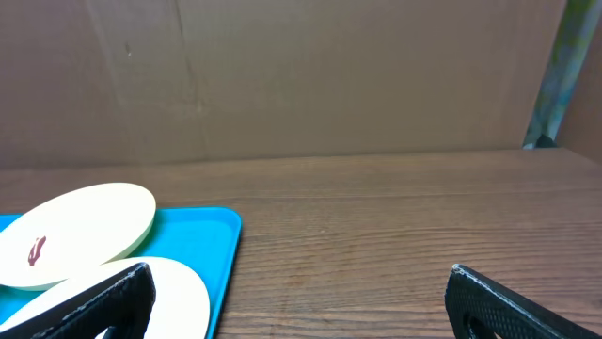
The approach depth from the fingertips to the turquoise tray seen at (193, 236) is about 25.7 cm.
Measured sideways from the fingers, the position of the turquoise tray is 14.1 cm to the left.
